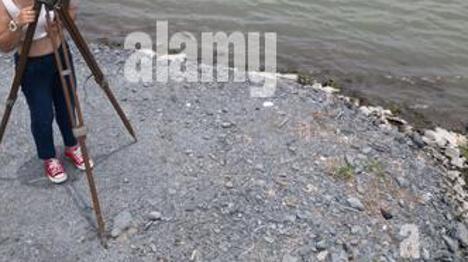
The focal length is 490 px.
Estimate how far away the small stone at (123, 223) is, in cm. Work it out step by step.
Edges: (110, 235), (132, 216)
Actual size ≈ 30.0 cm
Apparent size = sqrt((132 - 110)^2 + (235 - 216)^2) = 29 px
Depth = focal length * actual size / apparent size = 490 * 30.0 / 29 = 506.9 cm
